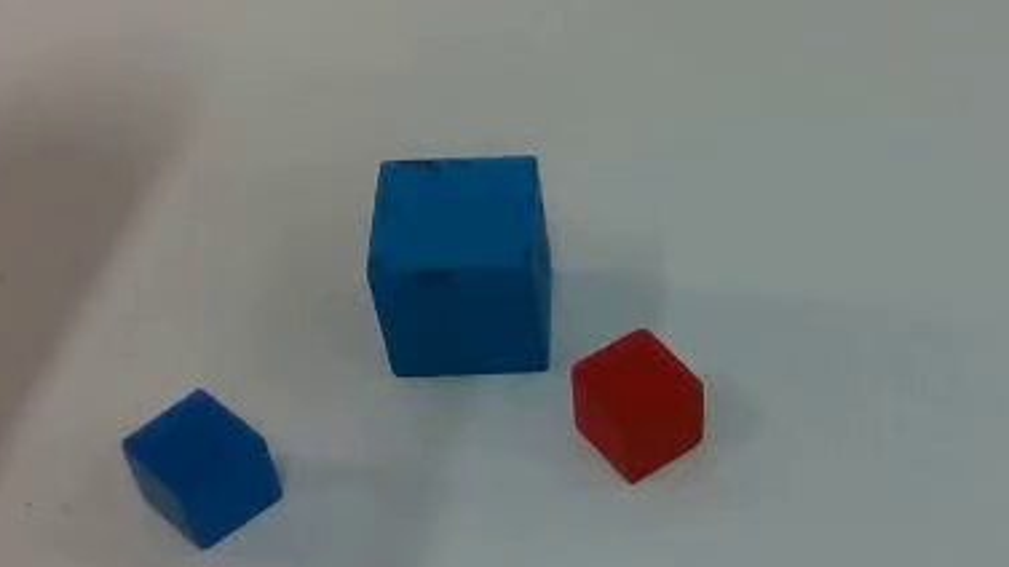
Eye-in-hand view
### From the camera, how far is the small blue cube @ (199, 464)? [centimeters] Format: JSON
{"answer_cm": 46.2}

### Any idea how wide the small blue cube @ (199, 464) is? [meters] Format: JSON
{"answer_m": 0.037}

